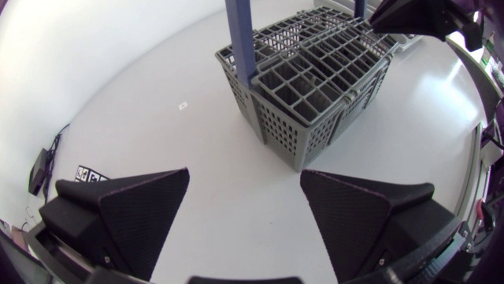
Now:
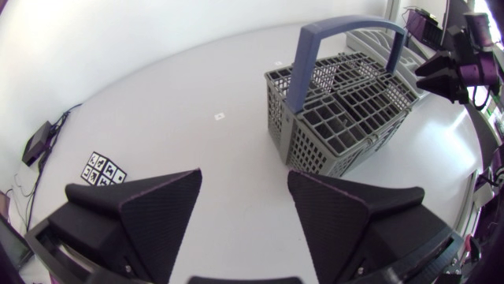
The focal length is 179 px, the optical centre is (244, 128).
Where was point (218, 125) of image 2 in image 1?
[182, 115]
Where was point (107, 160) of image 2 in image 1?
[89, 170]
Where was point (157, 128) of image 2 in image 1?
[131, 130]
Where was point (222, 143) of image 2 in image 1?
[186, 131]
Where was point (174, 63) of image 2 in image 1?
[143, 63]
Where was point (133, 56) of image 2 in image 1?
[105, 66]
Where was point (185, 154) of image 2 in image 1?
[155, 149]
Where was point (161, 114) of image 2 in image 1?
[133, 116]
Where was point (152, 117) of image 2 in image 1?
[126, 121]
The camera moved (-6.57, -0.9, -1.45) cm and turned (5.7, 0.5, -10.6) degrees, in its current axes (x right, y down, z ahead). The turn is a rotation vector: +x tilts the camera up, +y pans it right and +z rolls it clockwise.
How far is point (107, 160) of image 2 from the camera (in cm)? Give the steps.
Same point in image 1: (89, 170)
Lens distortion: too large to triangulate
Depth ≈ 23.7 cm
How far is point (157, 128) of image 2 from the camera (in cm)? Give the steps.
Same point in image 1: (131, 130)
Lens distortion: too large to triangulate
Depth ≈ 34.7 cm
